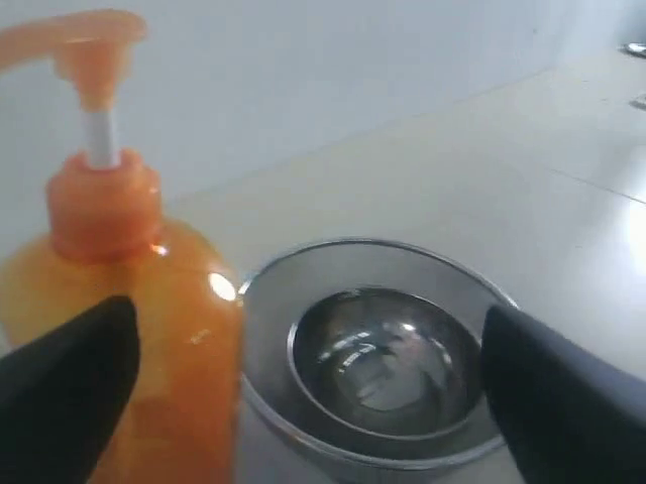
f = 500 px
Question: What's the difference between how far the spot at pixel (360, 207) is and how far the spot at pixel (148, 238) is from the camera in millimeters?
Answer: 456

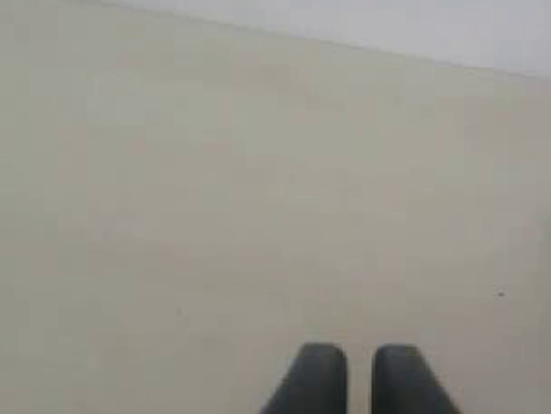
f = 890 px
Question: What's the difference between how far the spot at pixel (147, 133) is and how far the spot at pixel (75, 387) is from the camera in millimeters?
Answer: 153

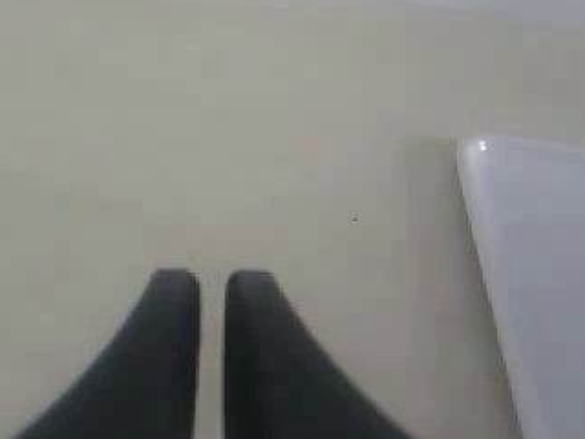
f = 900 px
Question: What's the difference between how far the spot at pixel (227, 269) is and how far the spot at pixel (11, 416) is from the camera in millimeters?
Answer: 68

